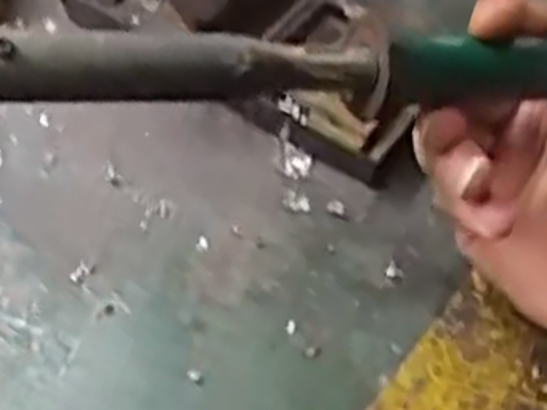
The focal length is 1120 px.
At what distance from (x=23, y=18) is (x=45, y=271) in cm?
13.5

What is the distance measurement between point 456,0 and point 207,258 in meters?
0.179

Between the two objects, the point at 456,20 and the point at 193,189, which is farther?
the point at 456,20

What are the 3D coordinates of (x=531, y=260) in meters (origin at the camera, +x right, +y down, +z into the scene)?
(0.089, 0.019, 0.388)

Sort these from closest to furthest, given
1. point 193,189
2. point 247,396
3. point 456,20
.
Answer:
point 247,396 < point 193,189 < point 456,20

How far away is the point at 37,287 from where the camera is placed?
1.390 feet

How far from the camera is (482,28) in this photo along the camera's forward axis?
1.224 feet

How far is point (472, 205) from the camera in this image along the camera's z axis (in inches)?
14.30

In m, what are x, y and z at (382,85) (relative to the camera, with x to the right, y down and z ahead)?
(0.034, -0.037, 0.350)

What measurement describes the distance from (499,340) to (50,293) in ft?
0.561

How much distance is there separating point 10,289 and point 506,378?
0.620 feet

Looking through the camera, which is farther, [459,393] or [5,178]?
[5,178]

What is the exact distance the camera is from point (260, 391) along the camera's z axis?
0.404 m

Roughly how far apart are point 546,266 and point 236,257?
0.390 feet

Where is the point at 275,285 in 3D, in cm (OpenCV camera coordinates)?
(0.1, 3.1, 43.0)

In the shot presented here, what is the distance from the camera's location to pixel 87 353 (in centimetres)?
40.8

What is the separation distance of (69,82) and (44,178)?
5.67 inches

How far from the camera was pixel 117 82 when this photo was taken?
0.325 meters

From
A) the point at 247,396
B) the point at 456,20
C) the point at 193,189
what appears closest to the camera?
the point at 247,396

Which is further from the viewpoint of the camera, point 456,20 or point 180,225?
point 456,20

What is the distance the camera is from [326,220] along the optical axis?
45.3 centimetres

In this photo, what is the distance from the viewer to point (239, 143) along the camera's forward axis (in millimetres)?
464

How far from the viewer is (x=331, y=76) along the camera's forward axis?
0.350 meters
